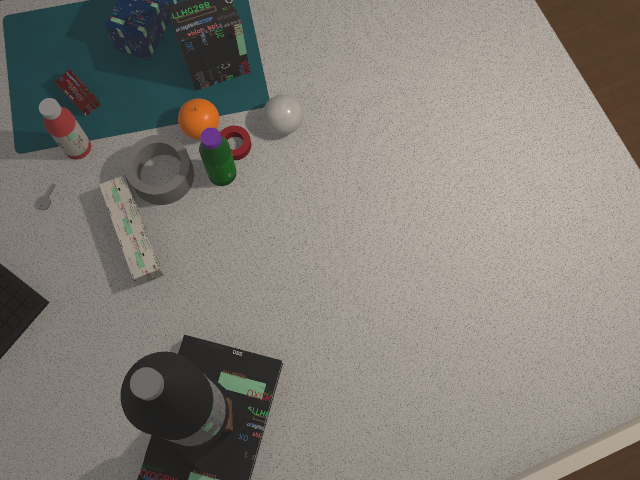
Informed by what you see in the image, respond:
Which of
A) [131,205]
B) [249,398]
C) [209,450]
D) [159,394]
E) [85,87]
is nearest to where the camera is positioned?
[159,394]

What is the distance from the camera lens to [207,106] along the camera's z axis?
126.3 cm

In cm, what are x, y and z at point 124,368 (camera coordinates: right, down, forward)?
(-30.1, 19.8, 119.0)

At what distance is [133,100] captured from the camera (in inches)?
52.46

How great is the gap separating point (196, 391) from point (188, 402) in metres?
0.02

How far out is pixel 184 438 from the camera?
0.88m

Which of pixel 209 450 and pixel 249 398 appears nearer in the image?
pixel 209 450

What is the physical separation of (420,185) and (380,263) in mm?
151

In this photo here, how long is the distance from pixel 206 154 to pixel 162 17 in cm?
32.0

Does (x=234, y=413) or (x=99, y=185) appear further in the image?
(x=99, y=185)

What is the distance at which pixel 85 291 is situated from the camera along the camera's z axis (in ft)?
4.03

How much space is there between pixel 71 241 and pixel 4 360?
8.31 inches

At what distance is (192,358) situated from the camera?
1.17 metres

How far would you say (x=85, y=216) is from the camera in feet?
4.16

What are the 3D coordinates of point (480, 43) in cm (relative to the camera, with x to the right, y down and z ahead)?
(28.3, -34.7, 136.3)

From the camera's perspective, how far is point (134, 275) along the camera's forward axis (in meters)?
1.20

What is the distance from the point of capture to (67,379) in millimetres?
1185

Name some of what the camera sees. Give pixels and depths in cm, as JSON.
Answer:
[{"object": "box", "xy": [131, 230], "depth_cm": 121.8}]
